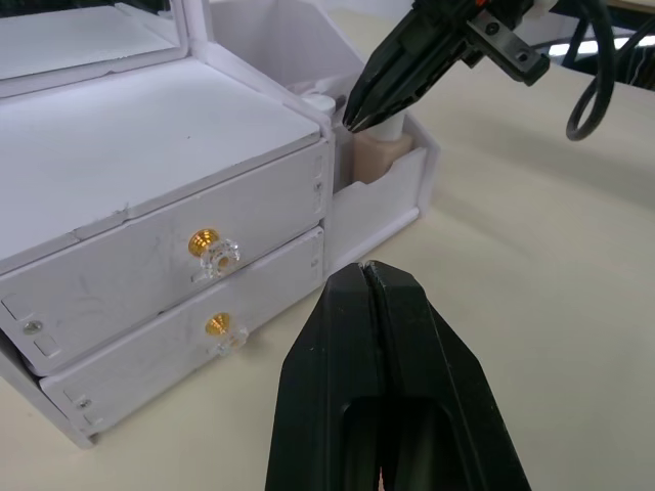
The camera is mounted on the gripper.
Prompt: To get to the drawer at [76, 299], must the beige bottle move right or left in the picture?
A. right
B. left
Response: B.

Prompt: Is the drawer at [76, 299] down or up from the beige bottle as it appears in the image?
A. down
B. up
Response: A.

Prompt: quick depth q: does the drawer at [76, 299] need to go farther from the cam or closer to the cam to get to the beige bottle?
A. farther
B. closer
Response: A.

